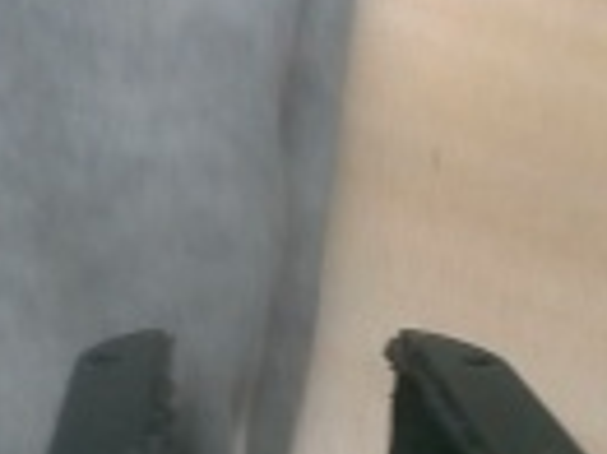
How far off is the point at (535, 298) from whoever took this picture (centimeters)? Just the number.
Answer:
15.8
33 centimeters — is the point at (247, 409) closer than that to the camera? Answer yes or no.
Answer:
yes
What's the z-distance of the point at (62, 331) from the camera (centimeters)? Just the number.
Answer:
14.5
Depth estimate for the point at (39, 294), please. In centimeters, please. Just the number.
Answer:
14.9
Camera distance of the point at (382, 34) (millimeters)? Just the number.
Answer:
179
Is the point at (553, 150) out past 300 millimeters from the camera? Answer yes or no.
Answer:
no
